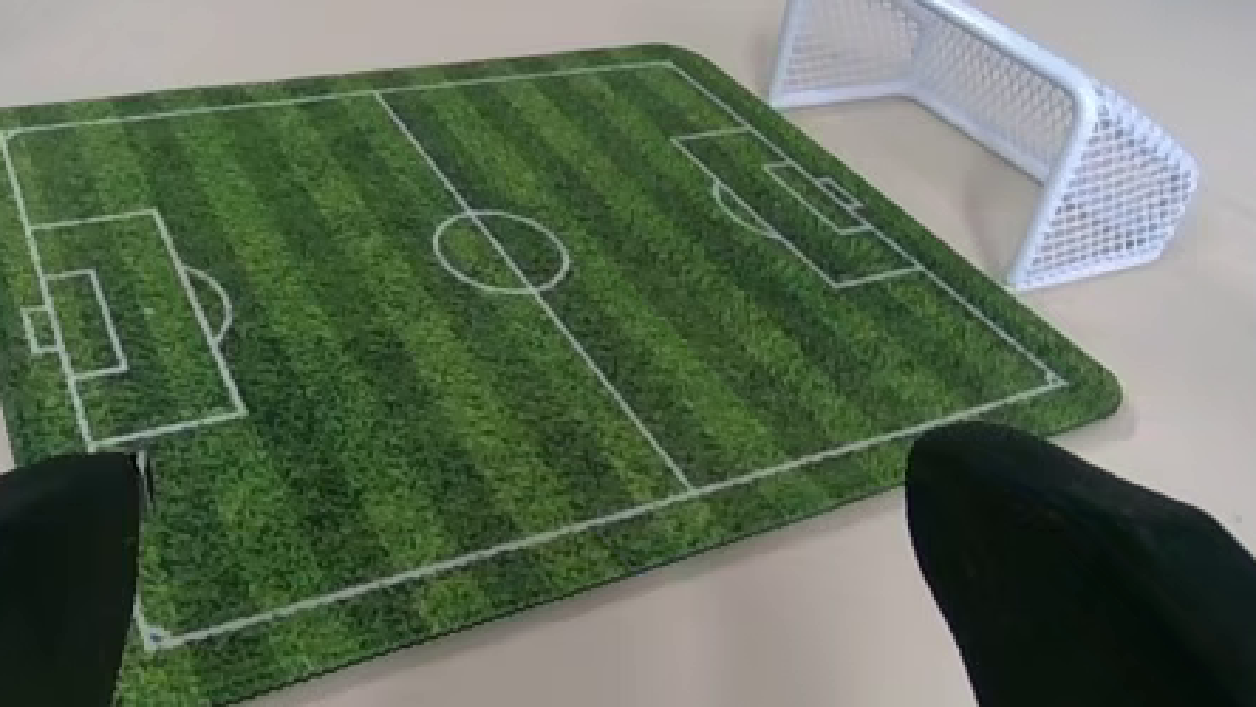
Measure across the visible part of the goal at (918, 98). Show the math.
True span: about 12.3 cm
Endpoints: (786, 15), (1161, 252)
Apparent span = sqrt((1161 - 786)^2 + (252 - 15)^2) = 444 px
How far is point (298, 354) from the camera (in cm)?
22.9
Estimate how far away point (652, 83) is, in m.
0.348
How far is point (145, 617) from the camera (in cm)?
17.6
